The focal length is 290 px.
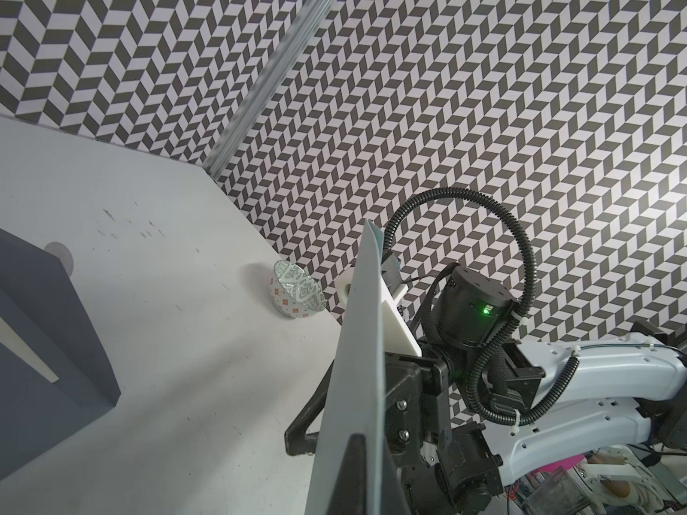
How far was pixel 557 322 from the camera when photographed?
0.61 meters

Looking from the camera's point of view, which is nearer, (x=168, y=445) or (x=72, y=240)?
(x=168, y=445)

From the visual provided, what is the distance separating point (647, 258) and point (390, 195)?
528 millimetres

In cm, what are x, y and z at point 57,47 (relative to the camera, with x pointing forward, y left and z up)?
(41.6, 37.8, 25.8)

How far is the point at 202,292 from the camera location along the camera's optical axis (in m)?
0.43

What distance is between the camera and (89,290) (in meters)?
0.31

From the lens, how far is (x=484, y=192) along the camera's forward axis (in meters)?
0.62

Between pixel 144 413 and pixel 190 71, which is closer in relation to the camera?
pixel 144 413

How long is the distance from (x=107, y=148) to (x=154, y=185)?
81 mm

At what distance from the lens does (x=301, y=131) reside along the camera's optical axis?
71.1cm

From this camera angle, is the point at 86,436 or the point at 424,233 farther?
the point at 424,233

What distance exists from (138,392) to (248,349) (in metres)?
0.15

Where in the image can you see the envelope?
(356,356)

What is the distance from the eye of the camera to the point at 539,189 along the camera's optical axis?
1.953 feet

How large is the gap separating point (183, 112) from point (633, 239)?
937 millimetres

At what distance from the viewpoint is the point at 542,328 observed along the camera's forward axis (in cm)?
62.2

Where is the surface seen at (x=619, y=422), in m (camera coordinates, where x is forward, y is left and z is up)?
(0.328, -0.338, -0.189)

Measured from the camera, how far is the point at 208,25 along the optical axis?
54.3 cm
